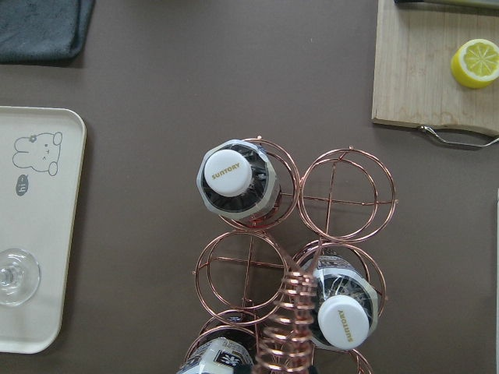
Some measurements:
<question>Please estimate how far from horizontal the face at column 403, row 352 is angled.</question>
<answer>0°</answer>
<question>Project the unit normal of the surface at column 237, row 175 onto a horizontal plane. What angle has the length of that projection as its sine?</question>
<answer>19°</answer>
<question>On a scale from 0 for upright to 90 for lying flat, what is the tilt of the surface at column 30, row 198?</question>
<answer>90°</answer>
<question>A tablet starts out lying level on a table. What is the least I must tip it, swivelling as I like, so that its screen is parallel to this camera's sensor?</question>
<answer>10°</answer>
